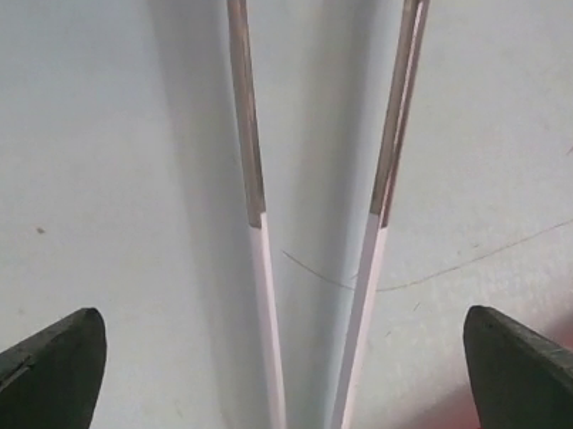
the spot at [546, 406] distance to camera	102 mm
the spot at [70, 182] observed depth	229 mm
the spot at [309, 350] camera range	247 mm
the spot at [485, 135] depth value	228 mm
